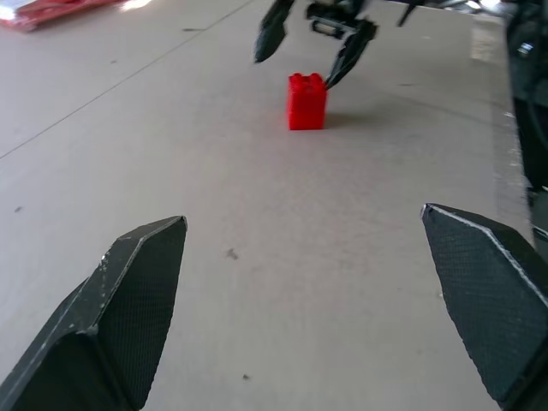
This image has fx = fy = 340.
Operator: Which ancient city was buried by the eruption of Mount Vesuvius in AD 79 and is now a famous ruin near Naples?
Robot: Pompeii
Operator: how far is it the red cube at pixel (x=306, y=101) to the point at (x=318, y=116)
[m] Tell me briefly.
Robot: I'd say 0.019 metres.
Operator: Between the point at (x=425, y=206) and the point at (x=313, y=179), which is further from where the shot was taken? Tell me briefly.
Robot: It's the point at (x=313, y=179).
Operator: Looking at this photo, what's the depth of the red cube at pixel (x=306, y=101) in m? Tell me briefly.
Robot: That's 0.286 metres.
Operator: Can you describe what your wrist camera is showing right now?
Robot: I'm looking down at a pale, slightly marked tabletop, with my two dark gripper fingers framing the bottom corners of the view. Further away there is a small red block, with another dark gripper right by it. Something red and shiny is partly visible in the top left corner.
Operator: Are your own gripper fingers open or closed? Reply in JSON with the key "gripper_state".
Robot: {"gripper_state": "open"}
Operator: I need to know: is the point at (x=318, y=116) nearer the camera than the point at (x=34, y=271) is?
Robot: nope
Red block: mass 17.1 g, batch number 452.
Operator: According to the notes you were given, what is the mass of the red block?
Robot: The red block has a mass of 17.1 g.
